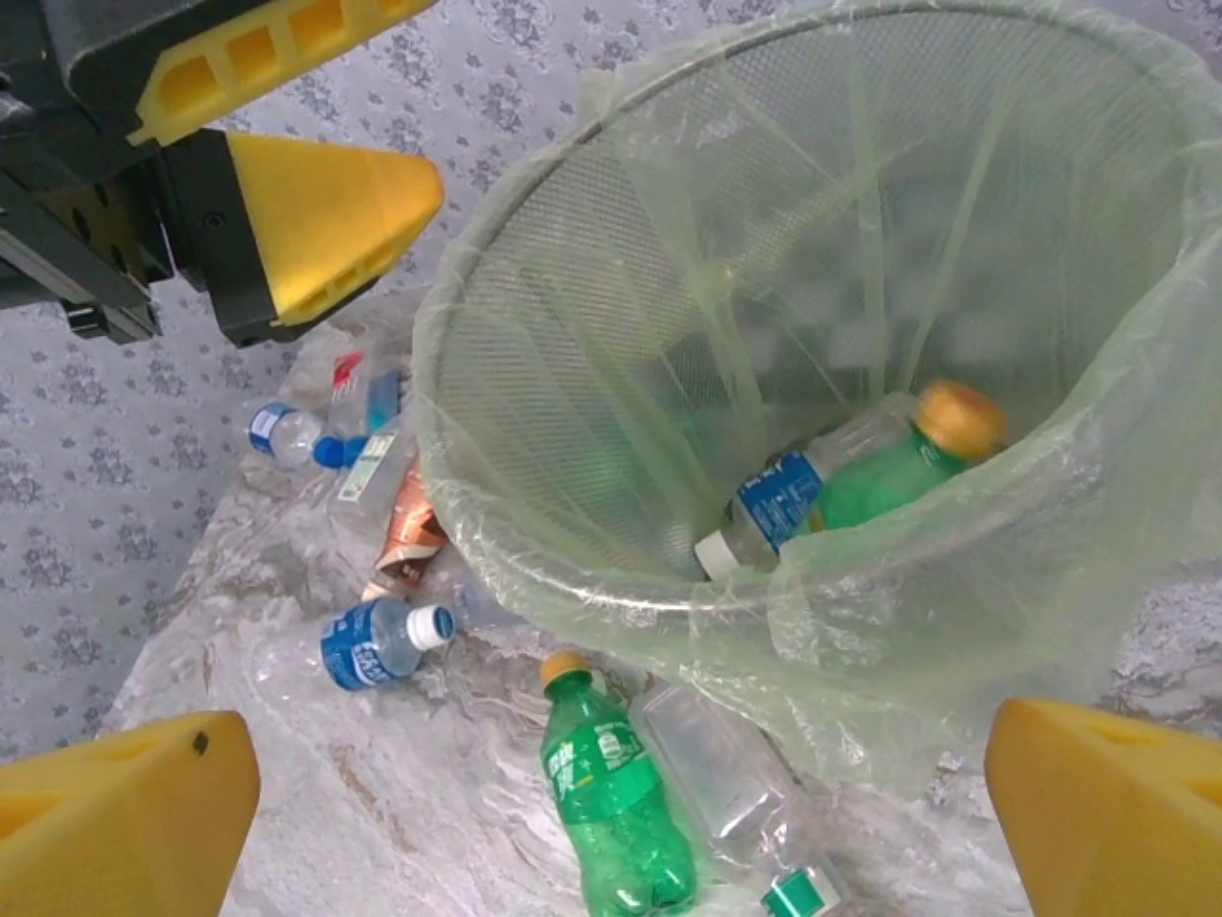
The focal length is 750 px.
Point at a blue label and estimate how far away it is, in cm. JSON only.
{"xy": [778, 497], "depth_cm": 45.0}
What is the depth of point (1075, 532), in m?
0.170
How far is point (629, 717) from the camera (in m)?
0.440
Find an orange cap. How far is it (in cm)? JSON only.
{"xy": [562, 663], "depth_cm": 47.4}
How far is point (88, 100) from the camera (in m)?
0.114
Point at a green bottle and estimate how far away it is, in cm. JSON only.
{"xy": [638, 868], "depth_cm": 37.8}
